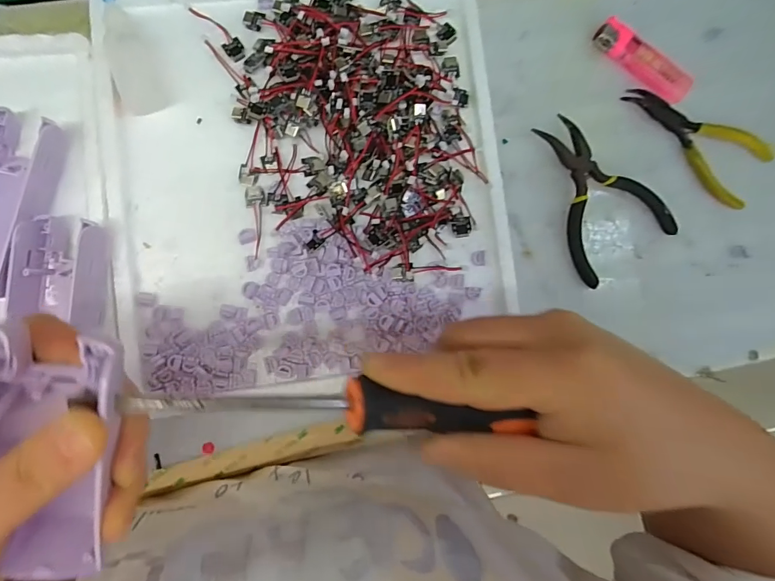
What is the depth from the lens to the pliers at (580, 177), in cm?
30.6
